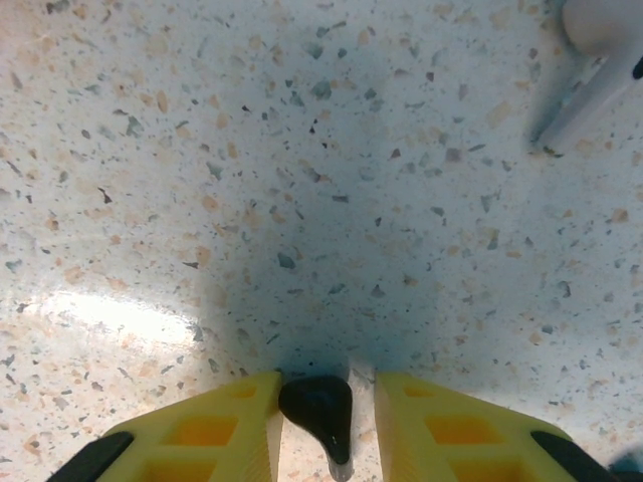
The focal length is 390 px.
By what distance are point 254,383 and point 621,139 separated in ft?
0.300

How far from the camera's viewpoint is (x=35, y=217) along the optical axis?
0.258 ft

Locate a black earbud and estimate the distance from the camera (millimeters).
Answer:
(319,407), 85 millimeters

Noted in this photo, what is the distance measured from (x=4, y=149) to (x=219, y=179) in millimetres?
41

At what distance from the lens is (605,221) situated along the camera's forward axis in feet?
0.280

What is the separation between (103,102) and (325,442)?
0.083 m

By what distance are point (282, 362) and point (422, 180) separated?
5.1 cm

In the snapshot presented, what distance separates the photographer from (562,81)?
0.249 ft

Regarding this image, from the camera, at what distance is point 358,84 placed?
0.075 metres

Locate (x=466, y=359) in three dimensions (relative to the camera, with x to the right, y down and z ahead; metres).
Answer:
(0.035, 0.028, 0.094)

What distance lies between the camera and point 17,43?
2.74 inches

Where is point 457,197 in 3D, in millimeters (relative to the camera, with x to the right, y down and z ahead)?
(28, -10, 82)

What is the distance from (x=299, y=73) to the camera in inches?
2.89

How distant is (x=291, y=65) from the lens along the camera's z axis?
7.3cm

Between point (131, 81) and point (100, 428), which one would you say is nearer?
point (131, 81)

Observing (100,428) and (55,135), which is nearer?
(55,135)

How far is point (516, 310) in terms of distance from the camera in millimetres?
91

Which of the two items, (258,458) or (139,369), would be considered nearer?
(258,458)
